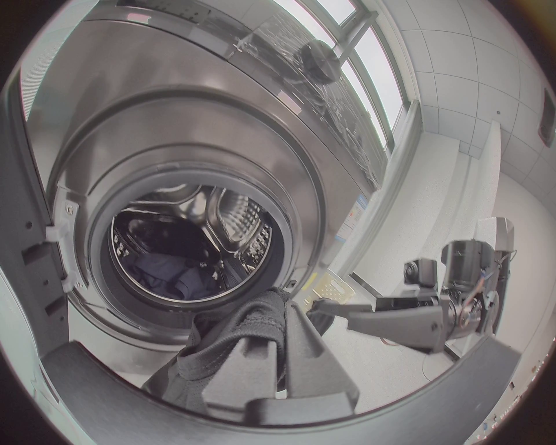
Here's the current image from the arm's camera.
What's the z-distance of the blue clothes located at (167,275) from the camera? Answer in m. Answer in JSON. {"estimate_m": 0.312}
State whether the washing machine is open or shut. Open
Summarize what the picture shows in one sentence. A fisheye view shows a gripper holding dark cloth near the drum of a washing machine, with a robotic arm off to the right.
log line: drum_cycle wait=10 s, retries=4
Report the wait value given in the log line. The wait value is 10 s.
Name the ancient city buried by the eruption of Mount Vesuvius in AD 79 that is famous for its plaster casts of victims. Pompeii
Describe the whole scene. A gripper holds a dark piece of fabric in front of a silver front-loading washing machine, with more dark fabric inside the drum. Another robotic arm is visible on the right, in a room with pale walls, a tiled ceiling and windows.
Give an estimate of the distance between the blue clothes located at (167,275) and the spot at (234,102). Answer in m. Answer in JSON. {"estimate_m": 0.390}
